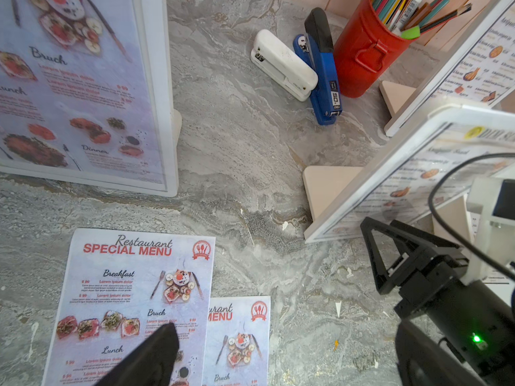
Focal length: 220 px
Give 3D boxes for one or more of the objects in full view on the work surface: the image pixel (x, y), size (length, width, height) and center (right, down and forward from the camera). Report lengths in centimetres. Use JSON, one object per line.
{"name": "white stapler", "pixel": [269, 53], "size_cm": [10.2, 3.0, 3.7], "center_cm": [3.8, -16.9, 34.0]}

